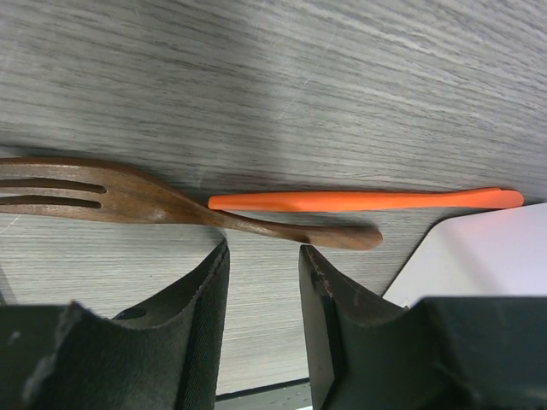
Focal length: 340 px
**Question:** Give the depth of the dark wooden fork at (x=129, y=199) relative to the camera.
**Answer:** About 111 mm.

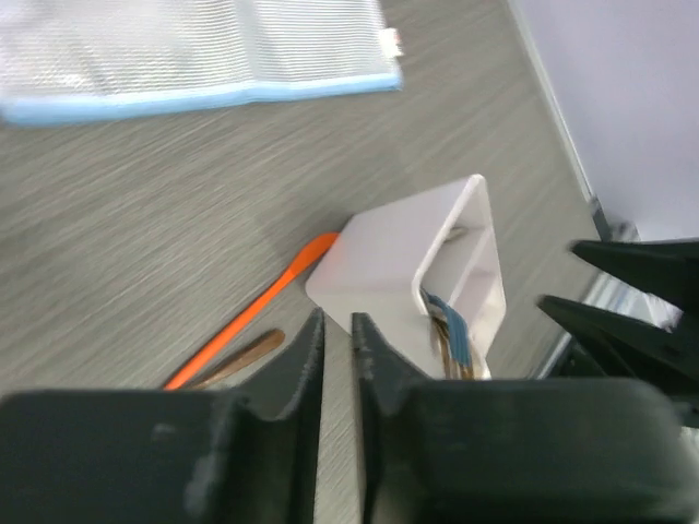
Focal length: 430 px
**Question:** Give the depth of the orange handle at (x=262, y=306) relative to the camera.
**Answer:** About 321 mm.

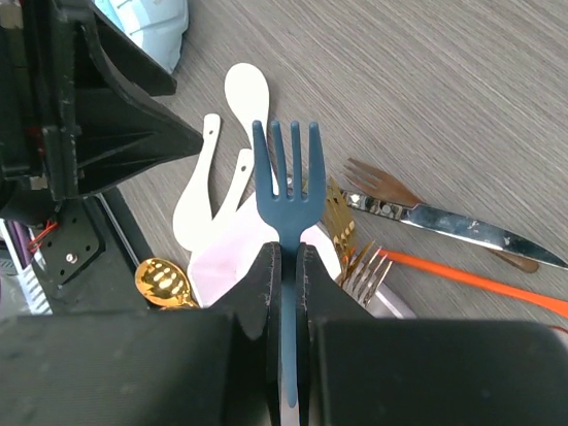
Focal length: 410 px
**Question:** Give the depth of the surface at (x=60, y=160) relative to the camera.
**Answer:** About 179 mm.

